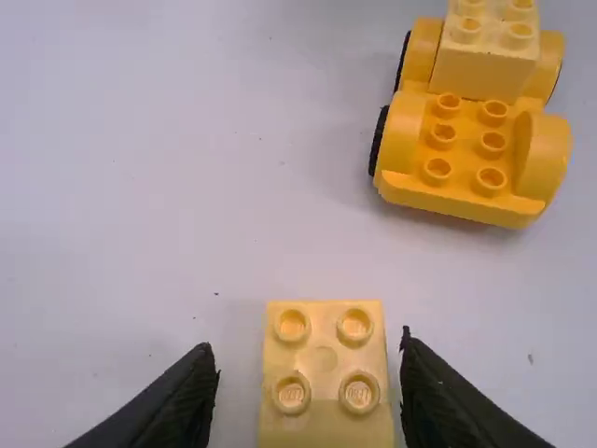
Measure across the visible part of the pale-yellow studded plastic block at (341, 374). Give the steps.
Actual size ≈ 3.0 cm
Opposite edges: (263, 374), (387, 374)
Apparent size = 387 − 263 = 124 px
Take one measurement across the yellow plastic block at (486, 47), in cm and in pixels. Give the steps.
Actual size ≈ 3.2 cm
Opposite edges: (440, 42), (539, 54)
Apparent size = √((539 − 440)² + (54 − 42)²) = 100 px
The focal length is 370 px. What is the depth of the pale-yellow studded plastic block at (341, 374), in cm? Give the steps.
Depth = focal length × actual size ÷ apparent size = 370 × 3.0 ÷ 124 = 9.0 cm
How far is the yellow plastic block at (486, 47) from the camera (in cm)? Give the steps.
Depth = focal length × actual size ÷ apparent size = 370 × 3.2 ÷ 100 = 11.8 cm
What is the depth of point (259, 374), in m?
0.110
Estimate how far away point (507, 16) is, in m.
0.127
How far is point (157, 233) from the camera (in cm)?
13.8
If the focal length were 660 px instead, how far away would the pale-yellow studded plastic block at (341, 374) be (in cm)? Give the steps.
Depth = focal length × actual size ÷ apparent size = 660 × 3.0 ÷ 124 = 16.0 cm
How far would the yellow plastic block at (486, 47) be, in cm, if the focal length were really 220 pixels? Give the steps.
Depth = focal length × actual size ÷ apparent size = 220 × 3.2 ÷ 100 = 7.0 cm
